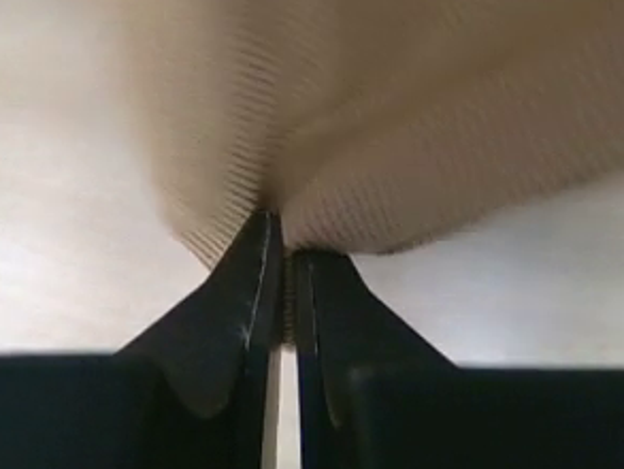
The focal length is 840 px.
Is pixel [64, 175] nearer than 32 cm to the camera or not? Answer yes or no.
Yes
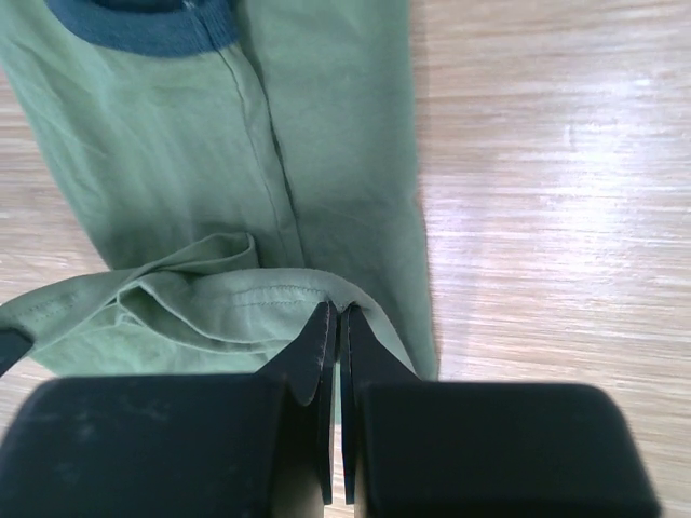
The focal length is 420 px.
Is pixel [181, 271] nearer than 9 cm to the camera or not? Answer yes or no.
No
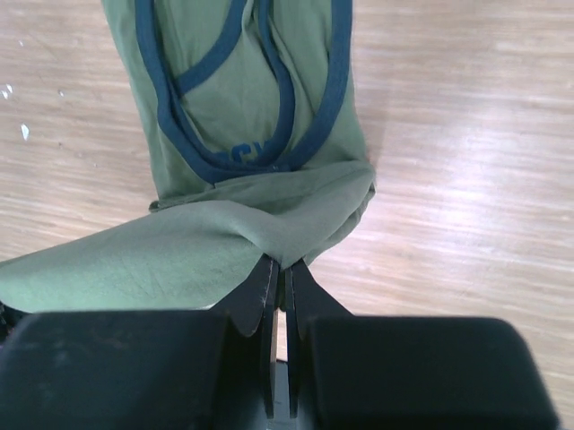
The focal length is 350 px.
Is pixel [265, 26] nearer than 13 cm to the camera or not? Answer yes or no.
No
